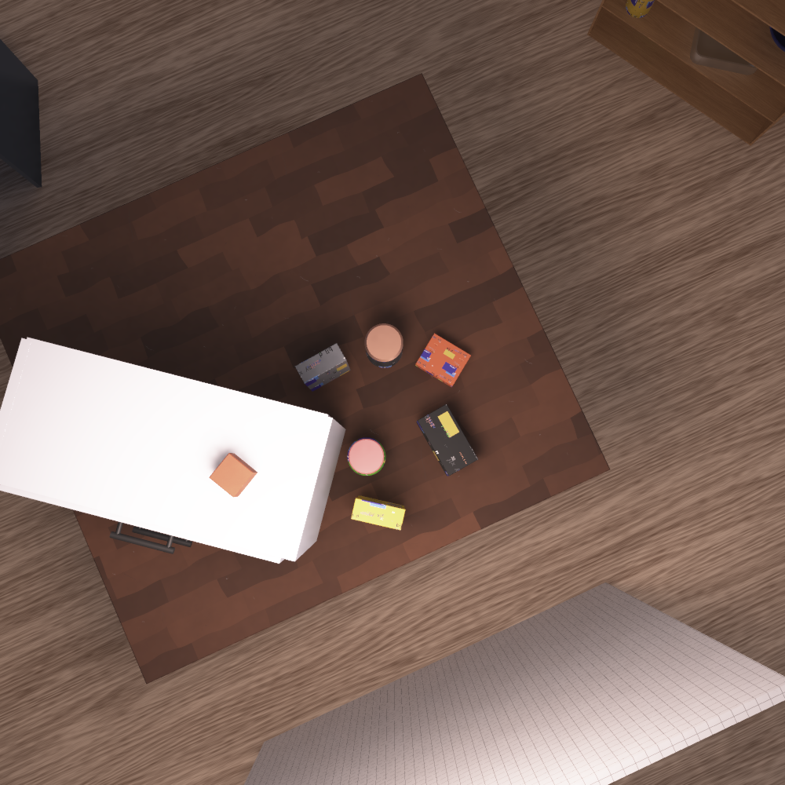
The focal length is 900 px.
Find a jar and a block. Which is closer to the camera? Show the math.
Jar: at (366, 456), depth: about 167.8 cm
Block: at (233, 475), depth: about 134.9 cm
Compare the depths: 134.9 < 167.8
Closer: block
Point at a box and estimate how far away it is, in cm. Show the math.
Position in the image: (447, 440)
Edges: (431, 412), (463, 468)
Apparent span = sqrt((463 - 431)^2 + (468 - 412)^2) = 64 px
True span: about 12.4 cm
Depth = focal length * true span / apparent span = 900 * 12.4 / 64 = 174.4 cm
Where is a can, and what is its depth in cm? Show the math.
Position in the image: (384, 345)
Edges: (383, 323), (383, 367)
Apparent span = 367 - 323 = 44 px
True span: about 8.5 cm
Depth = focal length * true span / apparent span = 900 * 8.5 / 44 = 173.9 cm
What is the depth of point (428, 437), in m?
1.73
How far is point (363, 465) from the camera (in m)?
1.68
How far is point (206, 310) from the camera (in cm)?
182.0
